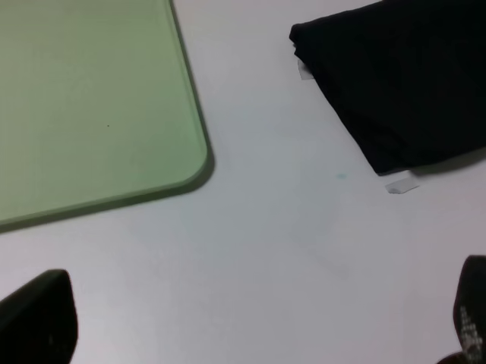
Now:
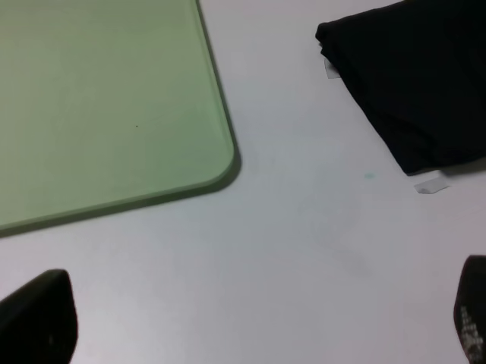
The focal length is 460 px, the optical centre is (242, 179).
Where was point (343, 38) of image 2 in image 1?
[316, 40]
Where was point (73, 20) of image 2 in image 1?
[44, 18]
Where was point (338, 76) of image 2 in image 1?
[311, 78]
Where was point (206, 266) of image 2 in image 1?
[179, 267]
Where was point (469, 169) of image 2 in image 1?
[438, 169]
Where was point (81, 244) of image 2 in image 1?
[52, 246]
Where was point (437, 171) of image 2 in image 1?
[407, 171]
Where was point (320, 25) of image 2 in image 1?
[293, 26]
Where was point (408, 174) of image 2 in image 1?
[379, 175]
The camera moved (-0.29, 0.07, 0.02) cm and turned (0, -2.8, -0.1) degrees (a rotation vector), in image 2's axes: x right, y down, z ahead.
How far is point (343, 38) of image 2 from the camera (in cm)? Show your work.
In image 1: (316, 40)
Lens distortion: small
Without the rotation = (316, 40) rotated by (0, 2.8, 0.1) degrees = (340, 39)
Parallax in x = 340 - 343 = -3 px, too small to triangulate
Estimated depth ≈ 46.7 cm
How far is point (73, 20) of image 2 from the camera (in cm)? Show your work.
In image 1: (44, 18)
Lens distortion: small
Without the rotation = (44, 18) rotated by (0, 2.8, 0.1) degrees = (70, 21)
Parallax in x = 70 - 73 = -3 px, too small to triangulate
Estimated depth ≈ 52.7 cm
